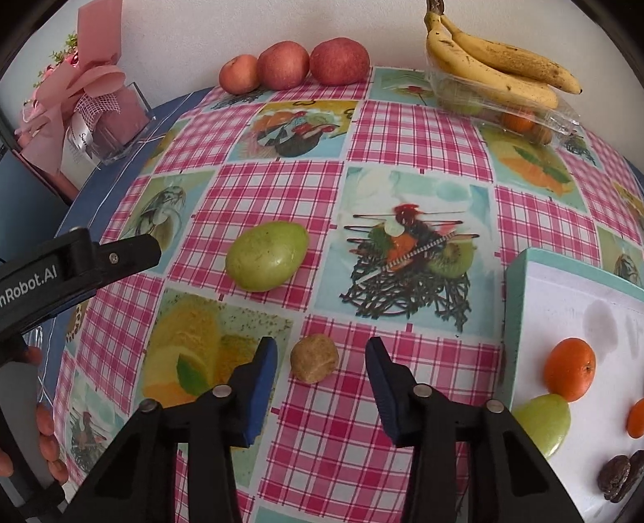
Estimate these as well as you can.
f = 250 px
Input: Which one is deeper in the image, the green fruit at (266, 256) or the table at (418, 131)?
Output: table
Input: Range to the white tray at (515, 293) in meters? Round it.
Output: 0.11
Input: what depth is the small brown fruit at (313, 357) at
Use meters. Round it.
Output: 0.12
